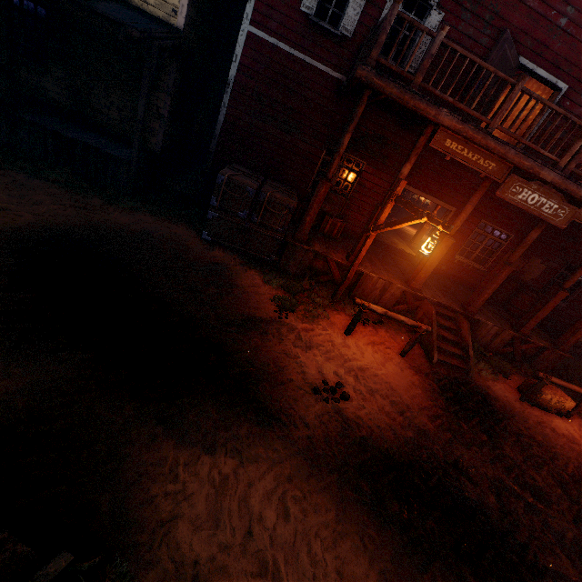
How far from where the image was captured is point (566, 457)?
247 inches

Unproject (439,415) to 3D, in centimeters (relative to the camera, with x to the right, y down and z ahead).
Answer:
(292, 243, 571)

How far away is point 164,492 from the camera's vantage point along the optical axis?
2877 mm

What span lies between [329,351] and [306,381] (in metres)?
1.16

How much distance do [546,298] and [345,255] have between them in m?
6.16

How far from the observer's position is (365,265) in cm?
831

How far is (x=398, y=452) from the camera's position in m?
4.51

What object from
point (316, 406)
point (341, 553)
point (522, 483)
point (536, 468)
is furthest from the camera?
point (536, 468)

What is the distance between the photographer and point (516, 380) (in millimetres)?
8523

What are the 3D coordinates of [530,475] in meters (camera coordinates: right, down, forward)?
(4.39, 3.37, 5.33)

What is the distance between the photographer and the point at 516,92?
579cm

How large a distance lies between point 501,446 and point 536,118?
669cm

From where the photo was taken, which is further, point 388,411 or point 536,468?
point 536,468

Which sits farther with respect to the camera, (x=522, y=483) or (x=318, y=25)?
(x=318, y=25)

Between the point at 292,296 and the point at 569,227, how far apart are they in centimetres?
1060

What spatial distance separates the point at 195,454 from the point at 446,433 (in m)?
4.51

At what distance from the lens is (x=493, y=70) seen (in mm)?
5641

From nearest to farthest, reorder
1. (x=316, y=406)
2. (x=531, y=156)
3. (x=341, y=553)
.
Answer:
(x=341, y=553) → (x=316, y=406) → (x=531, y=156)

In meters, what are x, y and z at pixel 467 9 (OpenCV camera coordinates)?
(4.58, -7.28, 7.53)

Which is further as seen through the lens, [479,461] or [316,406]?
[479,461]

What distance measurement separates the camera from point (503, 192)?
661 centimetres

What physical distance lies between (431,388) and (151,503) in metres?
5.68

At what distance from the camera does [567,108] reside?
8.52 m
